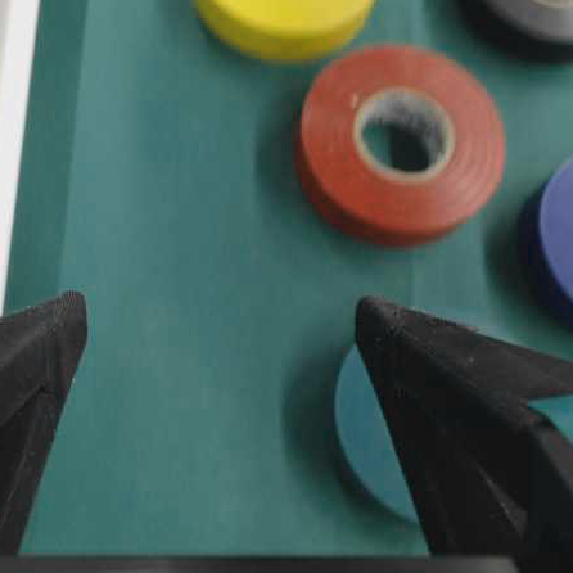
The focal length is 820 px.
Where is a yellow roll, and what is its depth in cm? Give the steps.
Location: (275, 18)
Endpoints: (203, 19), (366, 19)
Size in the image = 366 − 203 = 163 px
Actual size ≈ 6.2 cm
Depth = focal length × actual size ÷ size in the image = 820 × 6.2 ÷ 163 = 31.2 cm
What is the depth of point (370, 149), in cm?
30.2
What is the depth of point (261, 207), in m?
0.29
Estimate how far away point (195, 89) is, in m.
0.30
